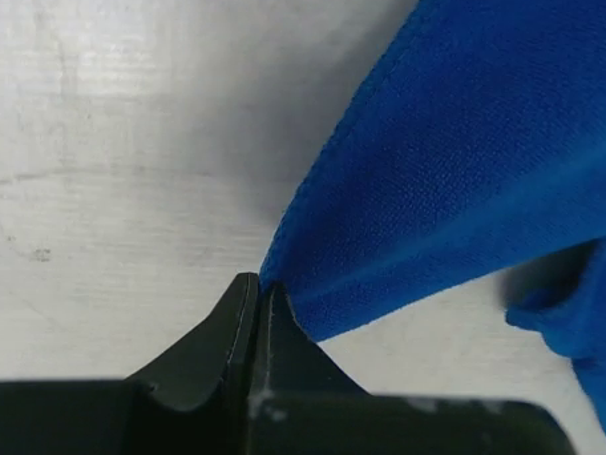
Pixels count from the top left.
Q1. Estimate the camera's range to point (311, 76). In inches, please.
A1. 6.5 in

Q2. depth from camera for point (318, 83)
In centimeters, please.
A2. 16.7 cm

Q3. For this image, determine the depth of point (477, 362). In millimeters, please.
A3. 253 mm

